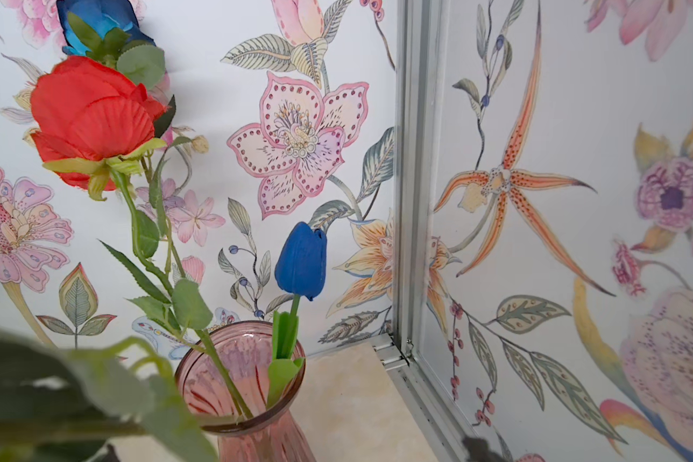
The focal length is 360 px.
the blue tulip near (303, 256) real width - 0.029m
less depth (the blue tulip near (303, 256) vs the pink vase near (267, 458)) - the blue tulip
